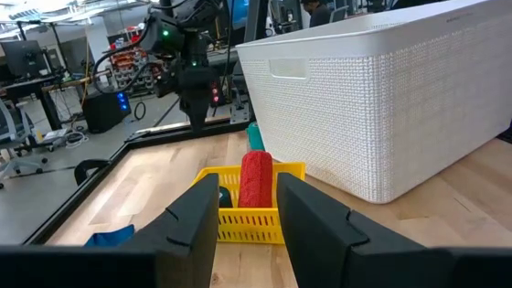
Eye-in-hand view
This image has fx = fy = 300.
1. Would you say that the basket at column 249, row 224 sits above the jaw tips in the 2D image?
no
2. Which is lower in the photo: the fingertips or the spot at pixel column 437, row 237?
the spot at pixel column 437, row 237
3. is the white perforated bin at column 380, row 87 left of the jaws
no
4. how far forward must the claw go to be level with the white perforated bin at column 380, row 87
approximately 20.6 centimetres
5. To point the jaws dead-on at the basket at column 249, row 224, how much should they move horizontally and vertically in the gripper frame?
right 2.1 centimetres, down 16.4 centimetres
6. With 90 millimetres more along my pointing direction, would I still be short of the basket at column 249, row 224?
yes
